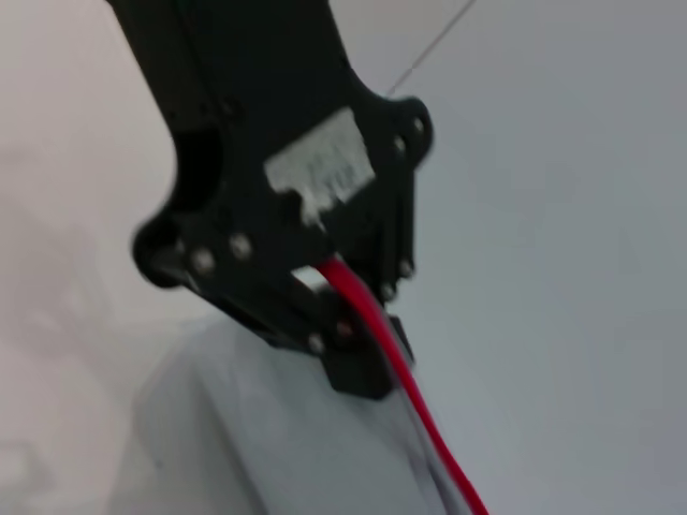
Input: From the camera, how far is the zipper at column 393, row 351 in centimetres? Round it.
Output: 16 cm.
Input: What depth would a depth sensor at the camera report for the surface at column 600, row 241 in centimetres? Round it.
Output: 36 cm.
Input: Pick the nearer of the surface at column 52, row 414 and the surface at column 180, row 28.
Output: The surface at column 180, row 28.
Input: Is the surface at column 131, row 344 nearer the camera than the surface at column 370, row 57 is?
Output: Yes.
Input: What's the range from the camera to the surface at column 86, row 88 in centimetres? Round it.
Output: 37 cm.
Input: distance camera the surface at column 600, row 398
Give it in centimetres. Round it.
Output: 33 cm.
